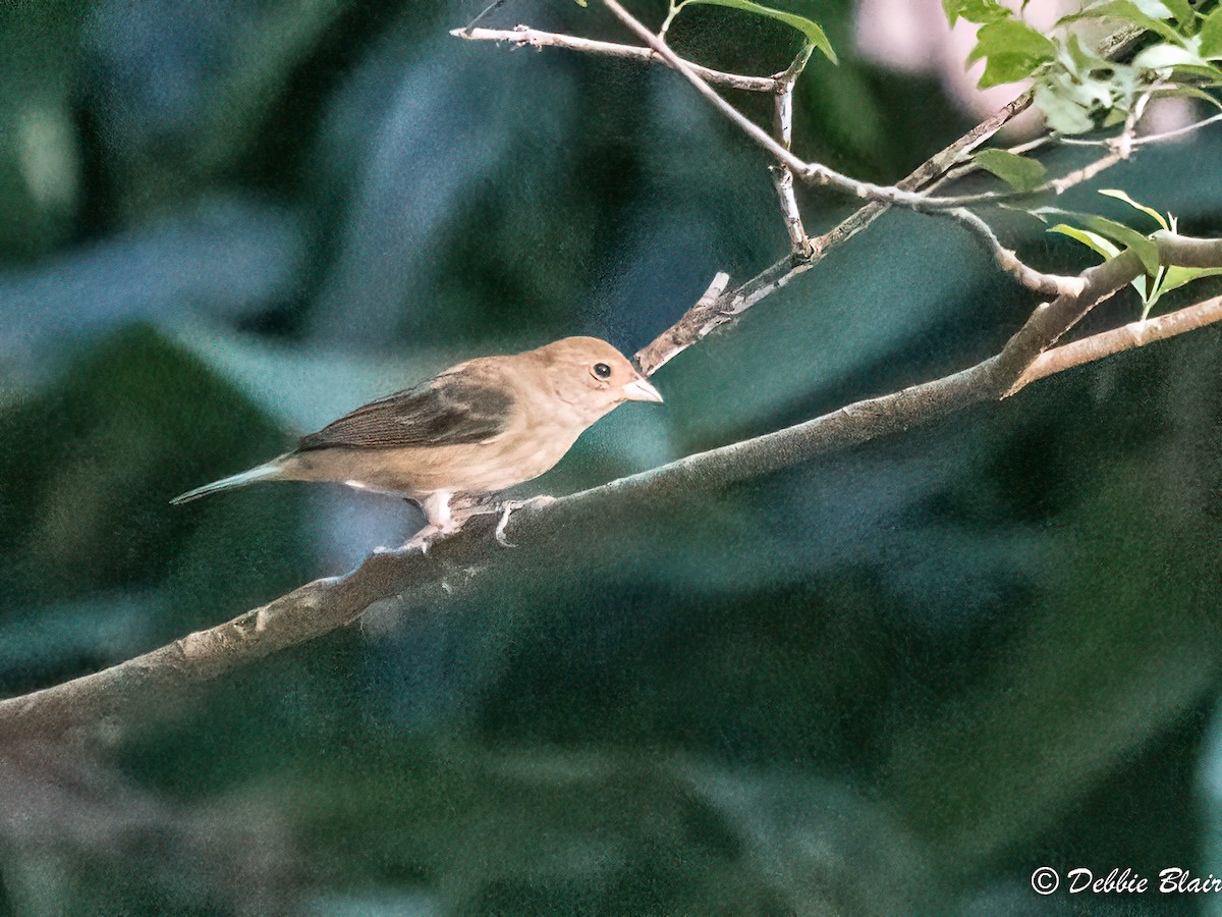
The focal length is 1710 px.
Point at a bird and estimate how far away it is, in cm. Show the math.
Location: (463, 429)
Endpoints: (173, 502), (643, 378)
Size in pixels = sqrt((643 - 173)**2 + (502 - 378)**2) = 486 px
Actual size ~ 12.3 cm
Depth = focal length * actual size / size in pixels = 1710 * 12.3 / 486 = 43.3 cm
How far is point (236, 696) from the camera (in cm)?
43.5
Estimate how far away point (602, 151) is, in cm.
43.3
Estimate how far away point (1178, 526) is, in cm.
43.9
